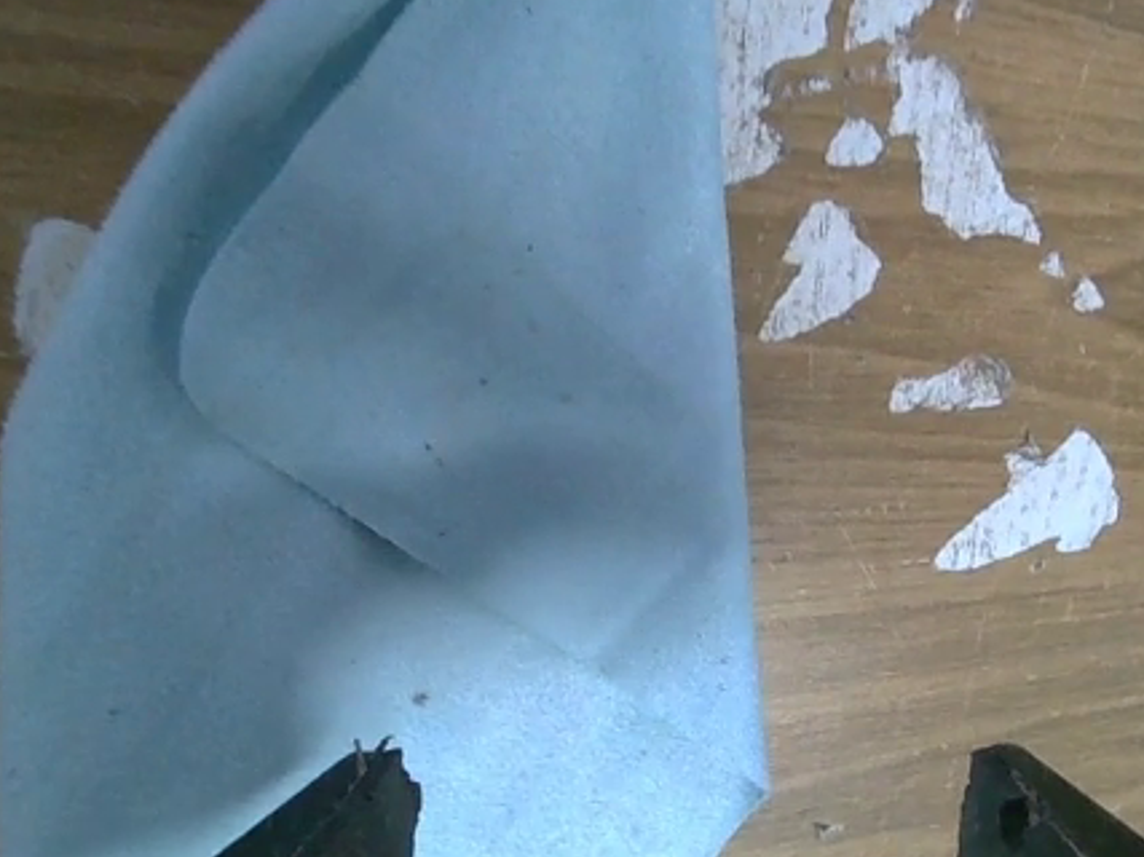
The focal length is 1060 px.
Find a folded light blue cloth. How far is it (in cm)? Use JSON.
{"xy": [389, 456], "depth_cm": 10.3}
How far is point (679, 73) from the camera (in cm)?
10.9
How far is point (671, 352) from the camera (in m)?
0.117
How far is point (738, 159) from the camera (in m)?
0.119
